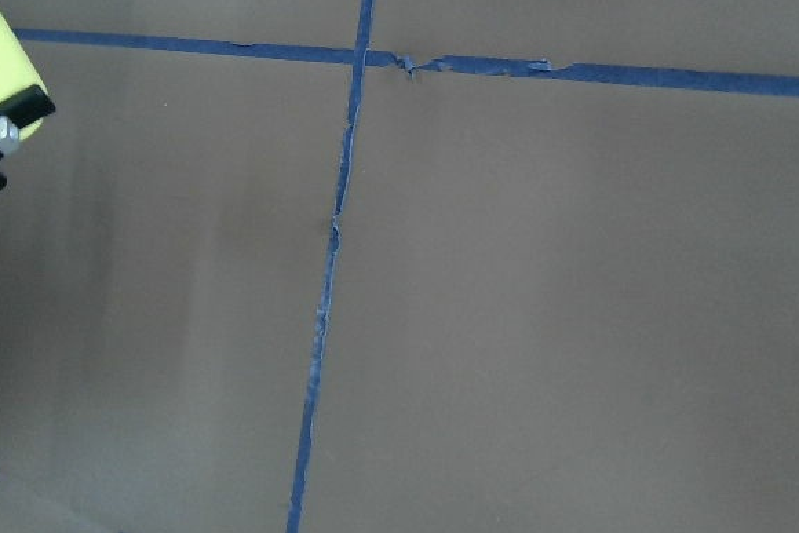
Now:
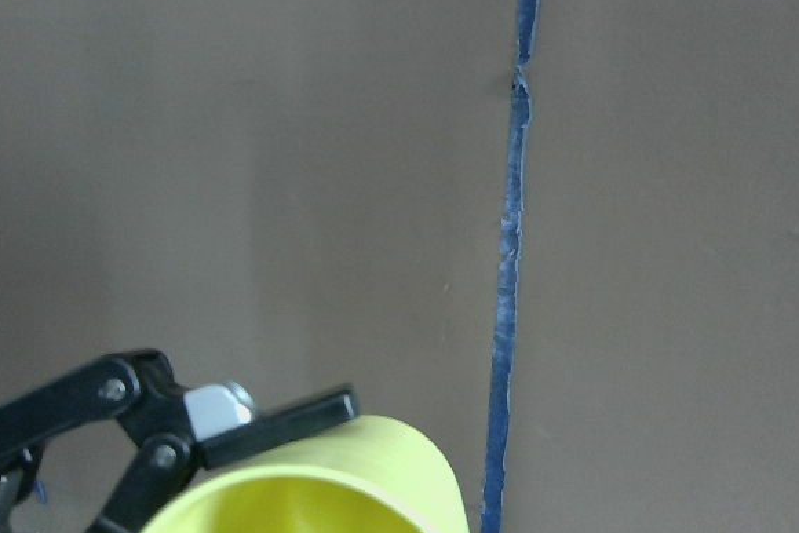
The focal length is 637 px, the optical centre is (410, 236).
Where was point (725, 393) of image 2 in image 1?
[432, 437]
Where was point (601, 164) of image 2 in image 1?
[374, 282]
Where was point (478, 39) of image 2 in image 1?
[314, 195]
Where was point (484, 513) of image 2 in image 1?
[291, 511]
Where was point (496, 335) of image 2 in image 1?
[308, 385]
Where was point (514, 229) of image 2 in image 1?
[324, 316]
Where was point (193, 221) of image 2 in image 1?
[132, 284]
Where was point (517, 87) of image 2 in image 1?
[332, 228]
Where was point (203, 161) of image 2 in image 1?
[144, 245]
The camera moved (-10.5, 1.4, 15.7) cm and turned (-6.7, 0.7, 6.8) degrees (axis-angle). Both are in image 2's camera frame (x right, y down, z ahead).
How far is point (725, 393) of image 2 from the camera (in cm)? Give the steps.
Same point in image 1: (432, 437)
Lens distortion: small
With the camera's turn undone = (432, 437) rotated by (6.7, -0.7, -6.8) degrees = (442, 354)
Parallax in x = 442 − 725 = -283 px
Pixels from centre = 442 − 410 = 32 px
Depth = (focal length × move right − pixels from centre × move ahead) ÷ parallax = (637 × (-10.5) − 32 × 15.7) ÷ (-283) = (-6688.5 − 502.4) ÷ (-283) = -7190.9 ÷ (-283) = 25.4 cm
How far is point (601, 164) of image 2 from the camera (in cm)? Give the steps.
Same point in image 1: (374, 282)
Lens distortion: small
With the camera's turn undone = (374, 282) rotated by (6.7, -0.7, -6.8) degrees = (368, 212)
Parallax in x = 368 − 601 = -233 px
Pixels from centre = 368 − 410 = -42 px
Depth = (focal length × move right − pixels from centre × move ahead) ÷ parallax = (637 × (-10.5) − (-42) × 15.7) ÷ (-233) = (-6688.5 − (-659.4)) ÷ (-233) = -6029.1 ÷ (-233) = 25.9 cm
